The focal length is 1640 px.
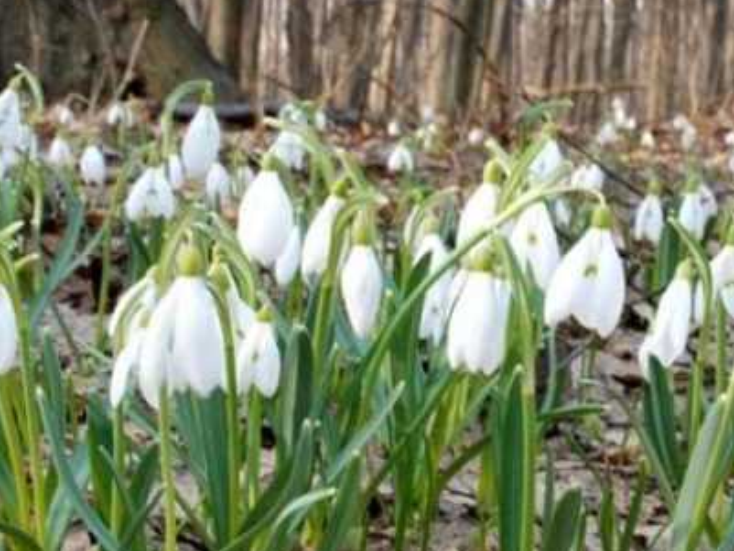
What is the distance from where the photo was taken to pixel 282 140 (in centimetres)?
284

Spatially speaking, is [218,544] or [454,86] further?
[454,86]

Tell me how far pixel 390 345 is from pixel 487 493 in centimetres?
27

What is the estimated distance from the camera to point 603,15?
26163mm

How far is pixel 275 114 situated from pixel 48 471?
15.8ft

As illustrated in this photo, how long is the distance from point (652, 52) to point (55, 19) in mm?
16365

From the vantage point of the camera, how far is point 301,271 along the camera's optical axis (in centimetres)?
213

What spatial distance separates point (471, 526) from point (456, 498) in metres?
0.17

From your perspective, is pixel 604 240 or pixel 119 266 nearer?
pixel 604 240

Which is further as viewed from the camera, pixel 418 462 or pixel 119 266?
pixel 119 266

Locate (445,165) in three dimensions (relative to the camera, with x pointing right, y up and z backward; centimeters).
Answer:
(31, 43, -637)

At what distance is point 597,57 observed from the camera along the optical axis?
26771mm

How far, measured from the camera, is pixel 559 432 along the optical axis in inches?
111

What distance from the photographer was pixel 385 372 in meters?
2.18

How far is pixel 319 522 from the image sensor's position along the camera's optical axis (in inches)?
76.3

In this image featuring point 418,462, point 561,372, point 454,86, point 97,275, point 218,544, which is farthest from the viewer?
point 454,86

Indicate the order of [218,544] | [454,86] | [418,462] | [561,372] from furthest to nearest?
[454,86], [561,372], [418,462], [218,544]

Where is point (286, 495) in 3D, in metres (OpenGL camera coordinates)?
(-0.07, -0.20, -1.54)

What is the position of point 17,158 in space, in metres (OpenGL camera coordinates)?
(-0.72, 0.24, -3.44)

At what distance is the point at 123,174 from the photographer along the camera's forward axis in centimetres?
281

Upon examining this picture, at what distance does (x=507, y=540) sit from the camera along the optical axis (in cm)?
159

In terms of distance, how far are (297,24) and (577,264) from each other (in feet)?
30.8

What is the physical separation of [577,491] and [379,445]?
108 cm
